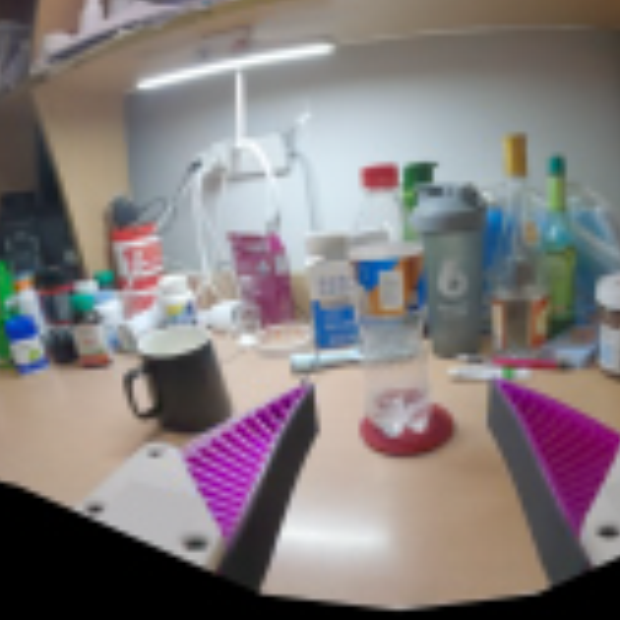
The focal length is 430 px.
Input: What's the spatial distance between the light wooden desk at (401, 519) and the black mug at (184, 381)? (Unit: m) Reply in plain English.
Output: 0.254m
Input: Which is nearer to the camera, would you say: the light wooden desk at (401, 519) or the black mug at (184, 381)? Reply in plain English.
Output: That would be the light wooden desk.
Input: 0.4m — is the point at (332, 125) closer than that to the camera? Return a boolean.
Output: False
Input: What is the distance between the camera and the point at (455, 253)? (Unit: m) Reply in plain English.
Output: It's 0.493m away.
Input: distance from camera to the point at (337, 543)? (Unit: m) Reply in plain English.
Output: 0.290m, roughly.
